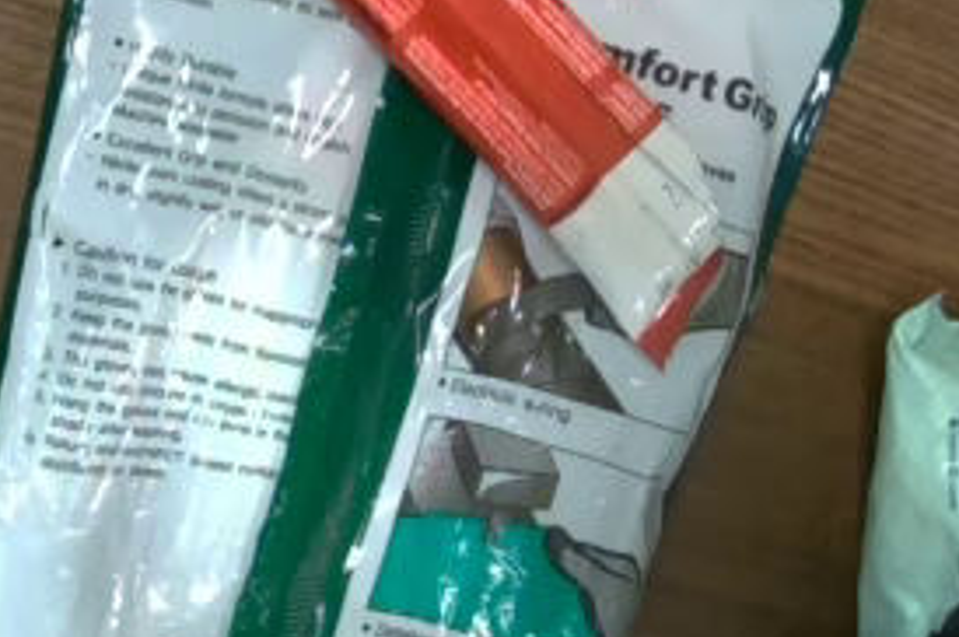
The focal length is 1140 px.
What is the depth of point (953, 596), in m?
0.209
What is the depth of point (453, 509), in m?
0.204
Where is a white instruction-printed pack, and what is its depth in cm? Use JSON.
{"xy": [337, 435], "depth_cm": 20.0}
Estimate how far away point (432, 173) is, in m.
0.195
